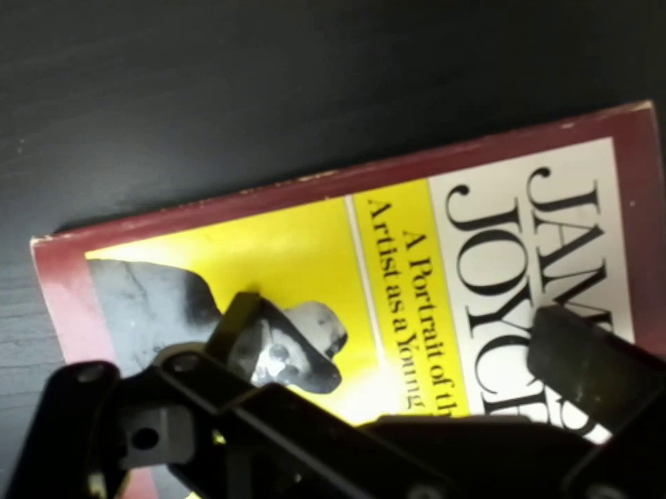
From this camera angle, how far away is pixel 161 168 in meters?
0.16

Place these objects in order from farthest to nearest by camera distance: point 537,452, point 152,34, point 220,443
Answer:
1. point 152,34
2. point 220,443
3. point 537,452

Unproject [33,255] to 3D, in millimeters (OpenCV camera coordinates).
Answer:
(-95, 2, 155)

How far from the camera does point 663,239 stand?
0.16 metres

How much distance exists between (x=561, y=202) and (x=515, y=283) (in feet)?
0.09

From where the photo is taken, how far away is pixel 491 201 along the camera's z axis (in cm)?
15.1

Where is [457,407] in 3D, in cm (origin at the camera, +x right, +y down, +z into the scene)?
(3.9, 5.0, 16.3)

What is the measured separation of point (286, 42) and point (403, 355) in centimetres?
10.1

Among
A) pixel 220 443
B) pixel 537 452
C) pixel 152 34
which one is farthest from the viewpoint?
pixel 152 34

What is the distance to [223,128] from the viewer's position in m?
0.15

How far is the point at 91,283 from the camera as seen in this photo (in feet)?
0.51

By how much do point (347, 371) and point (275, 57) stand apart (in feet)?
0.32

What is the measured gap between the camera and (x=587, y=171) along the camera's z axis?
15.0 cm

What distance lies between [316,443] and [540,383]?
10.5 centimetres

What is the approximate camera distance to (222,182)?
15.8 cm

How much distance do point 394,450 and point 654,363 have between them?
7.3cm

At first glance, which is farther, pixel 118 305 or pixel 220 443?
pixel 118 305

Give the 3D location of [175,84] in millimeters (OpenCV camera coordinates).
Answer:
(-48, -51, 153)

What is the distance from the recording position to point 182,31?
0.492ft

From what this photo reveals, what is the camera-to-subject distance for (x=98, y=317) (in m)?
0.16

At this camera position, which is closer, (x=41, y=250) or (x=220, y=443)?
(x=220, y=443)

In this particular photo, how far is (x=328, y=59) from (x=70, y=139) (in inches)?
3.33

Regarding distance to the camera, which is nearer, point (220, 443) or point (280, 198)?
point (220, 443)
